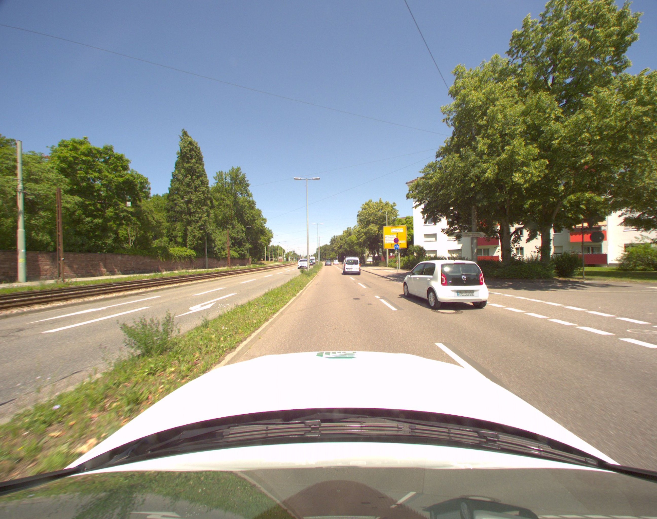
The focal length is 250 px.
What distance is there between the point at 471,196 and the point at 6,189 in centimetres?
3185

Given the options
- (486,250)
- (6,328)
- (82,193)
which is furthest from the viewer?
(486,250)

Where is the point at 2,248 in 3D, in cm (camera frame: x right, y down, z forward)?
(-2379, -71, 1771)

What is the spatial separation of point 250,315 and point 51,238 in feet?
85.3

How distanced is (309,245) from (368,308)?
15028mm

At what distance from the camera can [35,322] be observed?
6581 mm

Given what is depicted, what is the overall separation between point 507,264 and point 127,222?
39.0 meters

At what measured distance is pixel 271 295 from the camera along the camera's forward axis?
9.29m

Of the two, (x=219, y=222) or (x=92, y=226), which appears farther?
(x=219, y=222)

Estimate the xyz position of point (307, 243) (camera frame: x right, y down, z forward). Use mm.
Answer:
(-2237, -1230, 21707)

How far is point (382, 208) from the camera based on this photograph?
154ft

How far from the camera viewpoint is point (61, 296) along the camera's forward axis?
11.8 metres

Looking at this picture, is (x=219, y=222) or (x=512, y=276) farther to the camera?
(x=219, y=222)

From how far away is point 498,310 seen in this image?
685 centimetres

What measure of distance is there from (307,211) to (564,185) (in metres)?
16.8

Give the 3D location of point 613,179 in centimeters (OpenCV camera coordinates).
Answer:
(1177, -324, 1031)

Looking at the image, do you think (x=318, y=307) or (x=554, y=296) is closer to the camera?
(x=318, y=307)

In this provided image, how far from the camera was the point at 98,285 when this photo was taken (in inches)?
658

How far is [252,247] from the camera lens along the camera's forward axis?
79.9 m

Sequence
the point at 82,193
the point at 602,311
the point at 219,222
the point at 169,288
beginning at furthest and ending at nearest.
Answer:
1. the point at 219,222
2. the point at 82,193
3. the point at 169,288
4. the point at 602,311

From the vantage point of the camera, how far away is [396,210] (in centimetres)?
4719

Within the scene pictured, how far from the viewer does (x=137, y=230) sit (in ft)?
101

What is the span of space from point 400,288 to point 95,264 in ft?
96.5
